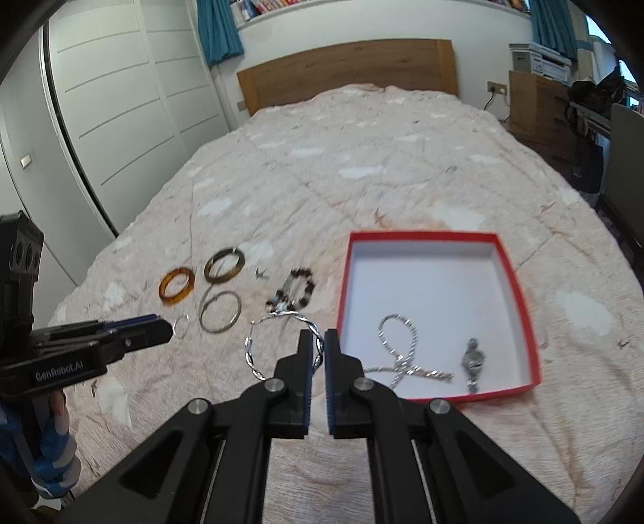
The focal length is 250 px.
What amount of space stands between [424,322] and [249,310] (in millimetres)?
217

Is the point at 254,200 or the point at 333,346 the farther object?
the point at 254,200

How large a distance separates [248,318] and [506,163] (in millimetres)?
704

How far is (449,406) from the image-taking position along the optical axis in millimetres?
63

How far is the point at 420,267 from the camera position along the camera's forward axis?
302mm

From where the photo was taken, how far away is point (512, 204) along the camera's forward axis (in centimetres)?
34.9

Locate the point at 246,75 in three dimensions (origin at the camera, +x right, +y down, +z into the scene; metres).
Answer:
(-0.543, -1.492, 1.383)

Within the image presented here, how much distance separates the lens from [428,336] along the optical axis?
0.784ft

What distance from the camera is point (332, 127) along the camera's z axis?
92.0 cm

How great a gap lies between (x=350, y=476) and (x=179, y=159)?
1.738m

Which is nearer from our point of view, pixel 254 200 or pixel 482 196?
pixel 482 196

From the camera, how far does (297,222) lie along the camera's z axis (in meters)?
0.431

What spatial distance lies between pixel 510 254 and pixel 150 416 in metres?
0.548

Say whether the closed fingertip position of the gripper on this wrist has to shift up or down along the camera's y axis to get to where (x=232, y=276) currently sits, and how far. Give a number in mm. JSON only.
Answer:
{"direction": "up", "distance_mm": 30}

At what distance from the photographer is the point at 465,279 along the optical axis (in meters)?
0.273

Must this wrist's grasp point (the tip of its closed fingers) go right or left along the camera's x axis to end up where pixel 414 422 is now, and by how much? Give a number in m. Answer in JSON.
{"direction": "right", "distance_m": 0.029}

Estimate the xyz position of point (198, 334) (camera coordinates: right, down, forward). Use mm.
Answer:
(-168, 88, 310)

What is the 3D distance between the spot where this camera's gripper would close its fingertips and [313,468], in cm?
13.9

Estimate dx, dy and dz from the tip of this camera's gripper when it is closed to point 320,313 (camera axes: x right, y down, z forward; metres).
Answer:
(0.001, 0.012, 0.156)

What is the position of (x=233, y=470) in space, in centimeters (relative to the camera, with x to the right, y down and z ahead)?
(-2.0, 4.7, 4.2)

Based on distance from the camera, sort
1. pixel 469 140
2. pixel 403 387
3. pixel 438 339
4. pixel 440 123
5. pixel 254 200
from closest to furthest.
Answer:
pixel 403 387 < pixel 438 339 < pixel 254 200 < pixel 469 140 < pixel 440 123

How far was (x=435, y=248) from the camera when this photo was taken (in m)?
0.302

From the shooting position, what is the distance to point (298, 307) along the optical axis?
11.78 inches

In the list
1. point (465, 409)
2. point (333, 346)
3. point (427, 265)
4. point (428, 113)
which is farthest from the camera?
point (428, 113)

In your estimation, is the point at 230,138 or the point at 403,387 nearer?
the point at 403,387

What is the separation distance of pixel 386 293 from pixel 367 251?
0.217 feet

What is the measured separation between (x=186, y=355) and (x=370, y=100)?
1.359 m
